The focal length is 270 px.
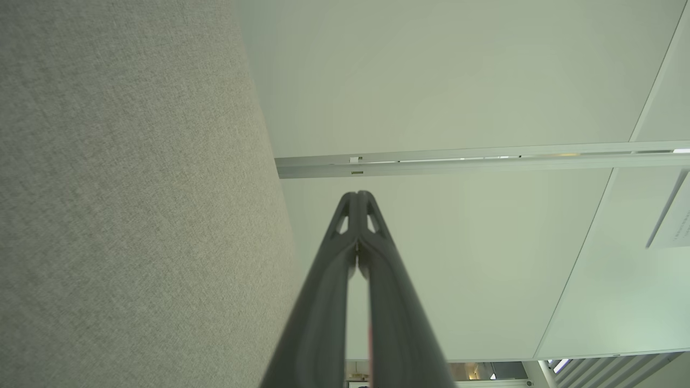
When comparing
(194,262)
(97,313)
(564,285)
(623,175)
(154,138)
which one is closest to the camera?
(97,313)

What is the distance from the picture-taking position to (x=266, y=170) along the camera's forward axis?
0.38m

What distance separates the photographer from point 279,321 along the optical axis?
0.40 meters

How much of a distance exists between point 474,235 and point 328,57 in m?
0.65

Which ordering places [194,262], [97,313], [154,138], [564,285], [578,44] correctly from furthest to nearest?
1. [564,285]
2. [578,44]
3. [194,262]
4. [154,138]
5. [97,313]

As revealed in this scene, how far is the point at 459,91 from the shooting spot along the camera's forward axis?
62.0cm

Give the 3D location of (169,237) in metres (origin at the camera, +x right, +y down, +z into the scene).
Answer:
(-0.131, 0.039, 0.195)

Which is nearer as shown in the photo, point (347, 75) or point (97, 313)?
point (97, 313)

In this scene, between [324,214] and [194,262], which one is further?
[324,214]

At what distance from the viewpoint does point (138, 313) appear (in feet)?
0.55

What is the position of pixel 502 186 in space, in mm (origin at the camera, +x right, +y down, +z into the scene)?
(429, -1, 703)

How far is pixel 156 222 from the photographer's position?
184 millimetres

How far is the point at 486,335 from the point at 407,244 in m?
0.55

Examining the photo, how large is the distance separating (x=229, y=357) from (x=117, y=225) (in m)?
0.19

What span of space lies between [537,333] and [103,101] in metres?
1.35

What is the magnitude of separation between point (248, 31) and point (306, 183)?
1.332ft

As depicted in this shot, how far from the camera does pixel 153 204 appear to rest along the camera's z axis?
0.596 ft

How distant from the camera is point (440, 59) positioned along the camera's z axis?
23.51 inches

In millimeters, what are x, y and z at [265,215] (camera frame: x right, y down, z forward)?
(-110, 41, 370)

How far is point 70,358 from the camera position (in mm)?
129

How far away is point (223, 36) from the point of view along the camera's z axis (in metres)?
0.28

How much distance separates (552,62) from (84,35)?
2.525ft

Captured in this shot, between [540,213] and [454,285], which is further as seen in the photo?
[454,285]
